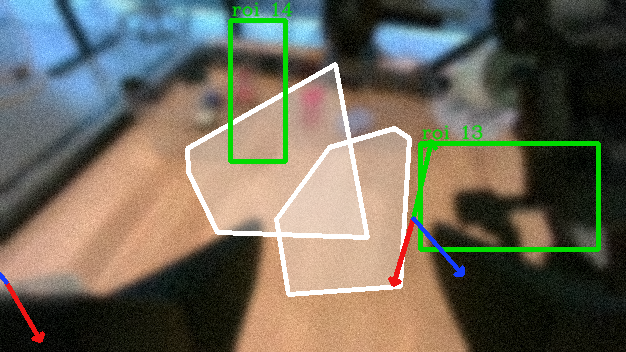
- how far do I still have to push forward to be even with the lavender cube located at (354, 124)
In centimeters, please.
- 42.5 cm
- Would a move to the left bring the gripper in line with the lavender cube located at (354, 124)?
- no
